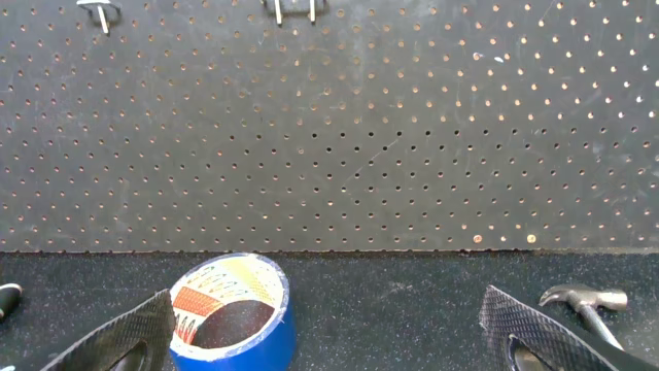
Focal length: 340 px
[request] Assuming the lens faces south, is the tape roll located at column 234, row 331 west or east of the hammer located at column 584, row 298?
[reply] east
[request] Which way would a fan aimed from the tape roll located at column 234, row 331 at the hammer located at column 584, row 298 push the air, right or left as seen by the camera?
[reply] right
